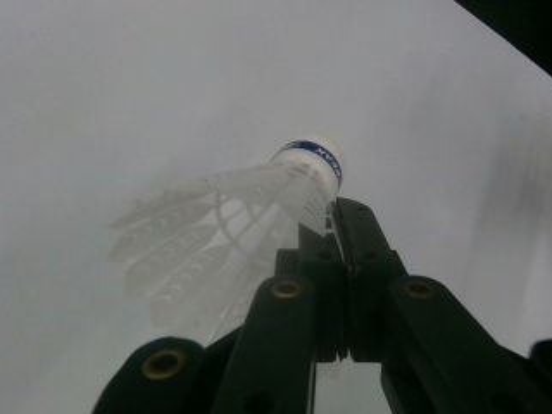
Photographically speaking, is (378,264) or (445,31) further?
(445,31)

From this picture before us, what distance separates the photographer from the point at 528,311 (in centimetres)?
22.2

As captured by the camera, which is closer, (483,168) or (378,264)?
(378,264)

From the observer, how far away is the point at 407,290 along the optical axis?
72 millimetres

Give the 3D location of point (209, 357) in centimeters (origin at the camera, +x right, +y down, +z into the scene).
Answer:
(-1.1, 2.5, 6.3)

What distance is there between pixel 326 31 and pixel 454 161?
0.13 metres

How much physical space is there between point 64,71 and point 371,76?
7.50 inches

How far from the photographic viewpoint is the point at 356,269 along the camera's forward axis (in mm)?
79

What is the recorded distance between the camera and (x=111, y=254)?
16.6cm

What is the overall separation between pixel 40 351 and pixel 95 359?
20 mm

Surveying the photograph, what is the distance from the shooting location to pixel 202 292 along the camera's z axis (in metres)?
0.16

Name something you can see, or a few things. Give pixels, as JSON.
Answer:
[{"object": "shuttlecock", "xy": [264, 202]}]

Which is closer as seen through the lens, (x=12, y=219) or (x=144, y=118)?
(x=12, y=219)

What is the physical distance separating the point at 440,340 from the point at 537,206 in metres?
0.26

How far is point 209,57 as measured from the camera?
8.97 inches

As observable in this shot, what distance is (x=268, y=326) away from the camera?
63mm

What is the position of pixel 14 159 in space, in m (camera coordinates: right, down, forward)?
(-0.116, -0.021, 0.171)

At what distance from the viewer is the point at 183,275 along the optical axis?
0.17 metres
